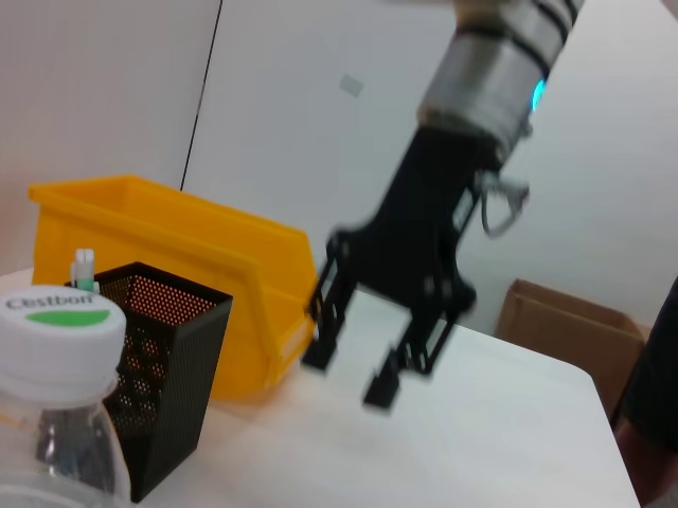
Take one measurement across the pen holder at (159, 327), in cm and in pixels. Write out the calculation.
Real span ≈ 12.2 cm
Opposite edges: (162, 271), (177, 466)
Span in pixels = √((177 - 162)² + (466 - 271)²) = 196 px
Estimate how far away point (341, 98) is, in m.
0.85
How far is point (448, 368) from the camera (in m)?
0.69
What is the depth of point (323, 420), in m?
0.51
